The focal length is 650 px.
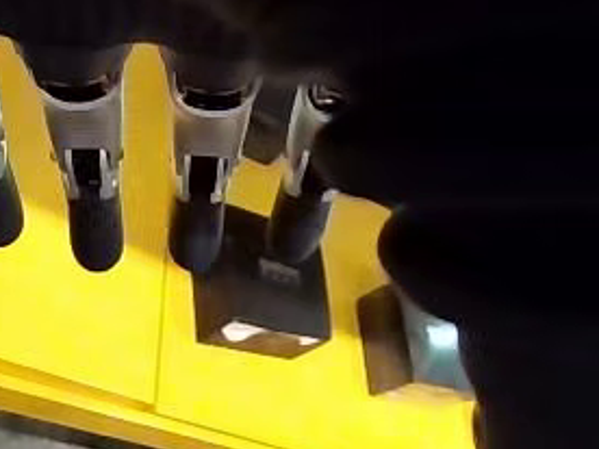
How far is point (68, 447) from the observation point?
58.6 centimetres

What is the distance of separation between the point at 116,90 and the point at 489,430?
0.312 feet

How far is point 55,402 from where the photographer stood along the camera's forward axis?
1.307 feet

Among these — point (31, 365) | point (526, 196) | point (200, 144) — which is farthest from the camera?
point (31, 365)

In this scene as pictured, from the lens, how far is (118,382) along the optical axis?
1.416 feet

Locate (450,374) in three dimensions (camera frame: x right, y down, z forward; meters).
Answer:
(0.138, 0.138, 0.605)

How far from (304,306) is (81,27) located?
0.452m

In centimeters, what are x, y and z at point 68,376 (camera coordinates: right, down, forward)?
(-15.4, 9.9, 41.1)

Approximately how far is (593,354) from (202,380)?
0.434m

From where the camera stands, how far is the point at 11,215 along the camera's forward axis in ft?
0.525

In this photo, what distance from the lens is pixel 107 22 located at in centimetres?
8.6

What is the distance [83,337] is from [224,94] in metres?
0.342

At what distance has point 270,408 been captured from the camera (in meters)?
0.499

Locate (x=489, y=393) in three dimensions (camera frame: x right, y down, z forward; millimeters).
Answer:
(22, 20, 78)

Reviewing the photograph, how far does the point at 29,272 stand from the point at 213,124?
33.2cm

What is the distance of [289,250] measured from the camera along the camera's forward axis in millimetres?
183

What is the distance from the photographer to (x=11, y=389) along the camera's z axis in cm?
38.4

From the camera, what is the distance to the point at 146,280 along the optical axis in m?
0.481

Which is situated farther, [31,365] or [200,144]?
[31,365]

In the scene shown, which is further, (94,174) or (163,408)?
(163,408)

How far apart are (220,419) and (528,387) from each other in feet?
1.396

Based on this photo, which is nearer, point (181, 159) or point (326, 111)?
point (326, 111)

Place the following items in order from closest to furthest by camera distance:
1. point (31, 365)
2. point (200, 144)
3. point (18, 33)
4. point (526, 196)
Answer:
point (526, 196), point (18, 33), point (200, 144), point (31, 365)
